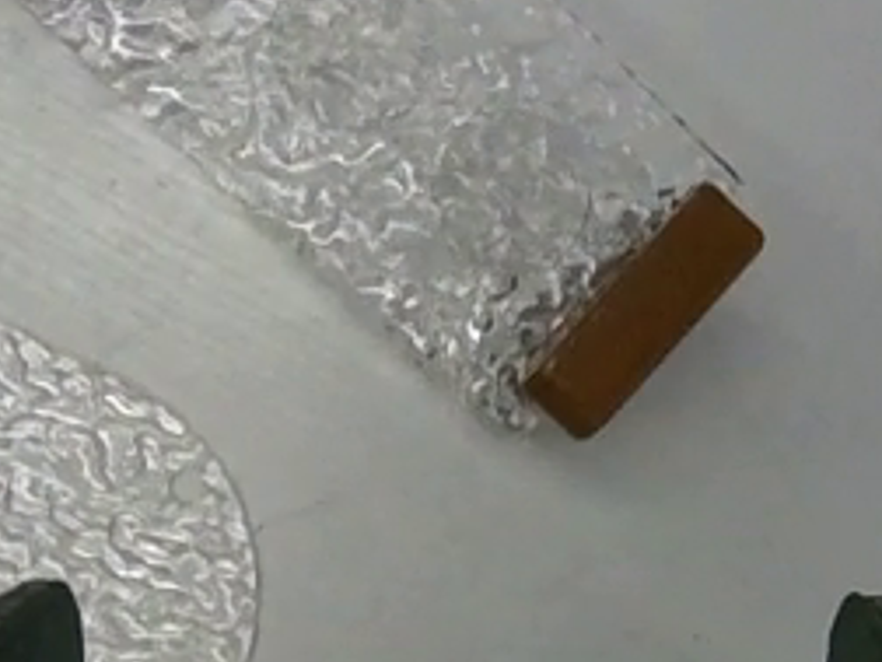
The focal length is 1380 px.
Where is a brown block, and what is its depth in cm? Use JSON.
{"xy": [705, 243], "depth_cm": 28.7}
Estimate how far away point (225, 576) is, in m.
0.354
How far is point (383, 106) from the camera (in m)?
0.353
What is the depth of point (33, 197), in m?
0.347
